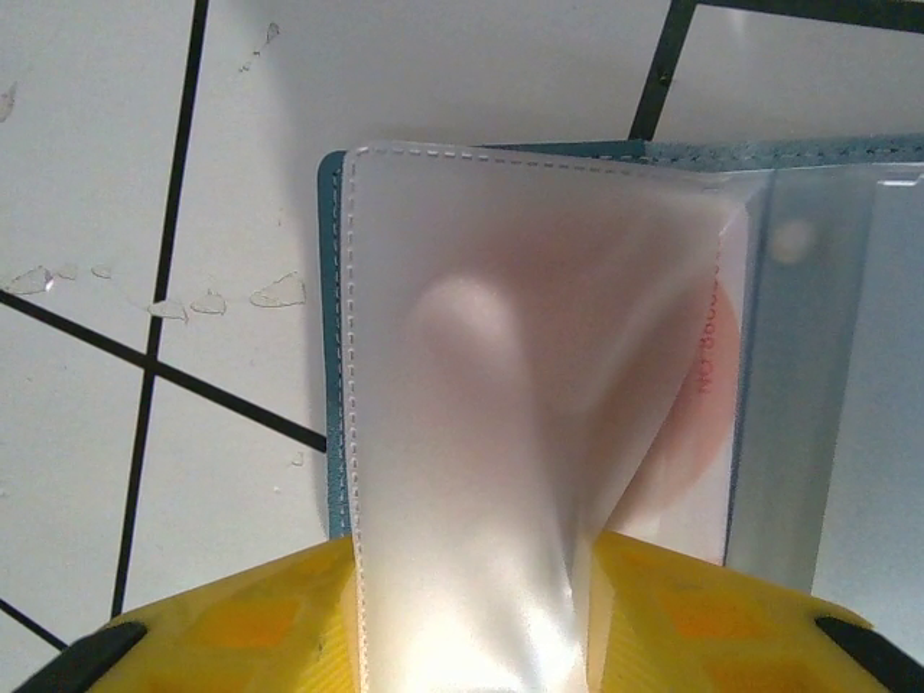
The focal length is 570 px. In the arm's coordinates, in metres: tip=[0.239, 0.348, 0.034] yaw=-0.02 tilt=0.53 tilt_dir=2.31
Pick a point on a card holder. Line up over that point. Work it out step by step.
Card holder: pixel (823, 406)
Where the gripper would land: (487, 546)
Gap right in the image ≈ 0.053 m
Gap up in the image ≈ 0.025 m
Image right, in the arm's axes = (cos(yaw), sin(yaw)) = (cos(-0.02), sin(-0.02)) = (1.000, -0.020)
Image up, in the arm's axes = (-sin(yaw), cos(yaw)) = (0.020, 1.000)
Move = gap right × image right + gap up × image up = 0.053 × (1.000, -0.020) + 0.025 × (0.020, 1.000) = (0.053, 0.024) m
Goal = tip + move = (0.239, 0.348) + (0.053, 0.024) = (0.292, 0.372) m
Distance to move = √(0.053² + 0.024²) = 0.058 m
Lined up before the move (within 0.02 m)? 0.058 ≥ 0.02, so no
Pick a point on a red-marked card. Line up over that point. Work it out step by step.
Red-marked card: pixel (696, 387)
Where the gripper would land: (487, 546)
Gap right in the image ≈ 0.033 m
Gap up in the image ≈ 0.028 m
Image right, in the arm's axes = (cos(yaw), sin(yaw)) = (cos(-0.02), sin(-0.02)) = (1.000, -0.020)
Image up, in the arm's axes = (-sin(yaw), cos(yaw)) = (0.020, 1.000)
Move = gap right × image right + gap up × image up = 0.033 × (1.000, -0.020) + 0.028 × (0.020, 1.000) = (0.034, 0.027) m
Goal = tip + move = (0.239, 0.348) + (0.034, 0.027) = (0.273, 0.375) m
Distance to move = √(0.034² + 0.027²) = 0.043 m
Lined up before the move (within 0.02 m)? 0.043 ≥ 0.02, so no
